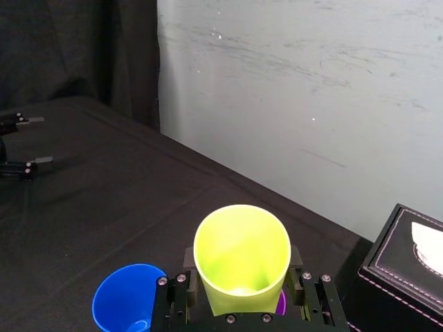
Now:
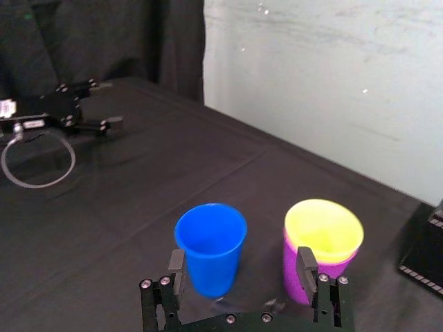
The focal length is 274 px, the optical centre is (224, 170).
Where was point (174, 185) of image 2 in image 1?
[112, 226]
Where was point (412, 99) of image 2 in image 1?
[355, 130]
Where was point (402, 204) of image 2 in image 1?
[342, 241]
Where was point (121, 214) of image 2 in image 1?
[48, 265]
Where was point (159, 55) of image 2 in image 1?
[111, 74]
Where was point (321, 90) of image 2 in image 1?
[273, 115]
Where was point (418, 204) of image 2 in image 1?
[357, 240]
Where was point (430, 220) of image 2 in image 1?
[359, 274]
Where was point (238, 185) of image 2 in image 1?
[182, 224]
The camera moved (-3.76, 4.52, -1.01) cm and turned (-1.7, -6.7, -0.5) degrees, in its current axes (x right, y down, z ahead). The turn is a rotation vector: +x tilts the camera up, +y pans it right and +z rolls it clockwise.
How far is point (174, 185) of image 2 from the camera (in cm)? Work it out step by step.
Same point in image 1: (112, 226)
Lens distortion: small
Corrected for the turn = (112, 226) rotated by (1.7, 6.7, 0.5) degrees = (148, 215)
Shift in y = 215 - 185 = 30 px
Pixels from centre = 215 - 170 = 45 px
Depth = (focal length * move down - pixels from centre * move ahead) / shift = (274 * 4.52 - 45 * (-1.01)) / 30 = (1238.48 - (-45.45)) / 30 = 1283.93 / 30 = 42.8 cm
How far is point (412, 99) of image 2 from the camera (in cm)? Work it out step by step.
Same point in image 1: (355, 130)
Lens distortion: small
Corrected for the turn = (355, 130) rotated by (1.7, 6.7, 0.5) degrees = (398, 120)
Shift in y = 120 - 99 = 21 px
Pixels from centre = 120 - 170 = -50 px
Depth = (focal length * move down - pixels from centre * move ahead) / shift = (274 * 4.52 - (-50) * (-1.01)) / 21 = (1238.48 - 50.5) / 21 = 1187.98 / 21 = 56.6 cm
